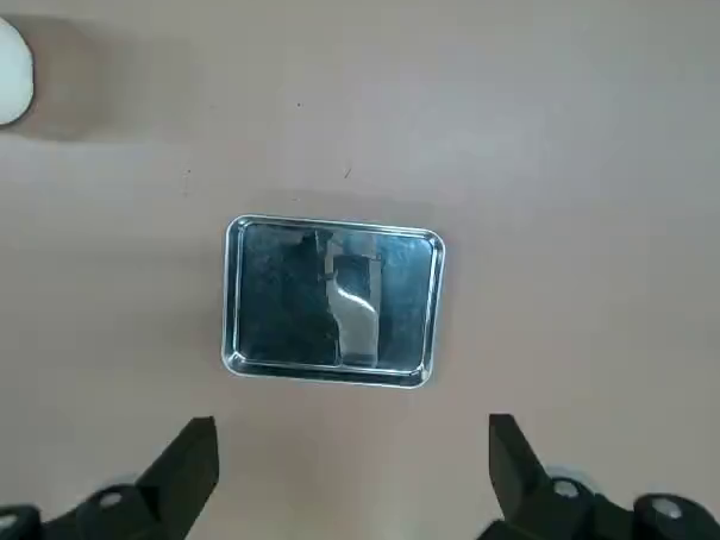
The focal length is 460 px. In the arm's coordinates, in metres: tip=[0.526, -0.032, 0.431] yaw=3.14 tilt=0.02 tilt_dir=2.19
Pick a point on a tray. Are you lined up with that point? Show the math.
Tray: pixel (333, 302)
Where the gripper would land: (373, 256)
Gap right in the image ≈ -0.050 m
Gap up in the image ≈ -0.058 m
Image right, in the arm's axes = (cos(yaw), sin(yaw)) = (cos(3.14), sin(3.14)) = (-1.000, 0.002)
Image up, in the arm's axes = (-sin(yaw), cos(yaw)) = (-0.002, -1.000)
Move = gap right × image right + gap up × image up = -0.050 × (-1.000, 0.002) + (-0.058) × (-0.002, -1.000) = (0.050, 0.058) m
Target = tip + move = (0.526, -0.032) + (0.050, 0.058) = (0.576, 0.026) m
Length of the move = √(0.050² + 0.058²) = 0.077 m
Lined up (within 0.02 m)? 0.077 ≥ 0.02, so no
